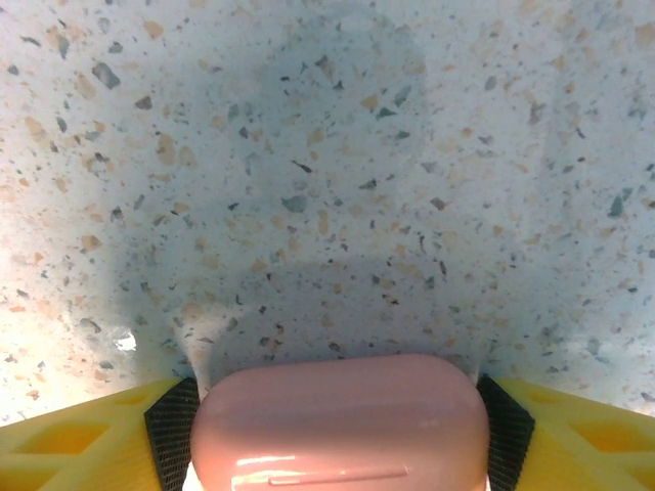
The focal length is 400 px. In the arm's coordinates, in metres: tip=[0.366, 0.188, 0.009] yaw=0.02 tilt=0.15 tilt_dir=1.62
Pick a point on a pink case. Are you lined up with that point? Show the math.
Pink case: pixel (338, 422)
Where the gripper would land: (334, 398)
Error right in the image ~ 0.001 m
Error up in the image ~ 0.010 m (measured parallel to the ground, though from here the point appears below the landing spot)
Image right, in the arm's axes = (cos(yaw), sin(yaw)) = (cos(0.02), sin(0.02)) = (1.000, 0.020)
Image up, in the arm's axes = (-sin(yaw), cos(yaw)) = (-0.020, 1.000)
Move = error right * image right + error up * image up = 0.001 * (1.000, 0.020) + 0.010 * (-0.020, 1.000) = (0.001, 0.010) m
New position = tip + move = (0.366, 0.188) + (0.001, 0.010) = (0.367, 0.198) m
Distance to move = sqrt(0.001**2 + 0.010**2) = 0.010 m
Lined up (within 0.02 m)? 0.010 < 0.02, so yes
